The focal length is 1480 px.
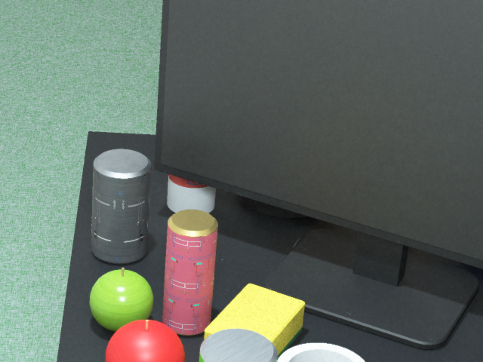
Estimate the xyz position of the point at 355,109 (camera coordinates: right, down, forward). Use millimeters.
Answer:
(125, -78, 1615)

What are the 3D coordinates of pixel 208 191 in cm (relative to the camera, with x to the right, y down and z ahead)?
(-4.0, 1.3, 181.8)

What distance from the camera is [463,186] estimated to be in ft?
5.238

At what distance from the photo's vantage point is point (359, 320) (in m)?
1.636

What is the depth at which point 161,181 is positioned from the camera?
189.7 centimetres

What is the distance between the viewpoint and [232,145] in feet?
5.600

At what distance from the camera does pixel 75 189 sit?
3.270 m

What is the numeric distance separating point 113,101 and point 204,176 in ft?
6.401

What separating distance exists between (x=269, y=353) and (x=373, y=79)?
0.352 m

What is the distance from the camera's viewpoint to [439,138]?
5.198ft

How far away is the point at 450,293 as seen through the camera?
169.7cm

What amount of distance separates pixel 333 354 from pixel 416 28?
1.160 ft

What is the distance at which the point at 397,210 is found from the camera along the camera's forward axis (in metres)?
1.646

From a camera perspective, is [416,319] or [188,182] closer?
[416,319]

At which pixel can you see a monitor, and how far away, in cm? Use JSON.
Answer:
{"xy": [340, 144], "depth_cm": 164.2}

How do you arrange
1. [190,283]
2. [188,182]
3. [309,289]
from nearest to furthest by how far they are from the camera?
1. [190,283]
2. [309,289]
3. [188,182]

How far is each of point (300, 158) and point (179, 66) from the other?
17.6 cm

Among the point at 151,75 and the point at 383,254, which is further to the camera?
the point at 151,75
